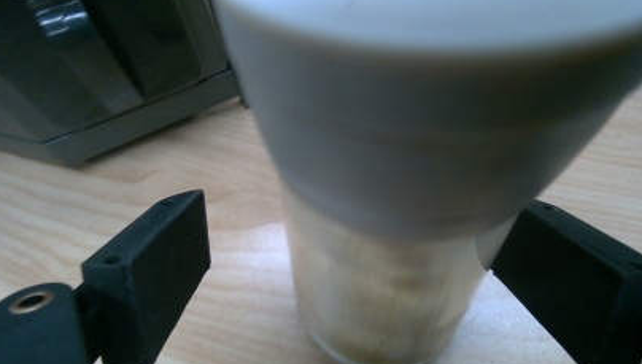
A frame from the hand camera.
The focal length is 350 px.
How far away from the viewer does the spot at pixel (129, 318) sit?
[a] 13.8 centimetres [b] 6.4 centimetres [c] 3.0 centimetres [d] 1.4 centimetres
b
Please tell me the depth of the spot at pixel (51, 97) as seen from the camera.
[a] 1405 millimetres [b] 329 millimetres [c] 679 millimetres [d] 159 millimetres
d
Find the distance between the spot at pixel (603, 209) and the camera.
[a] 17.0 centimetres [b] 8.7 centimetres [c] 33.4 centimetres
a
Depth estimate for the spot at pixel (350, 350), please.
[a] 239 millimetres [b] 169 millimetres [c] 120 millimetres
c
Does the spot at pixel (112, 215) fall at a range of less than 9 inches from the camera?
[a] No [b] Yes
b
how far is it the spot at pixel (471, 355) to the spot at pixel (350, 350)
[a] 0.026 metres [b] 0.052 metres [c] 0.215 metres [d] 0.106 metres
b
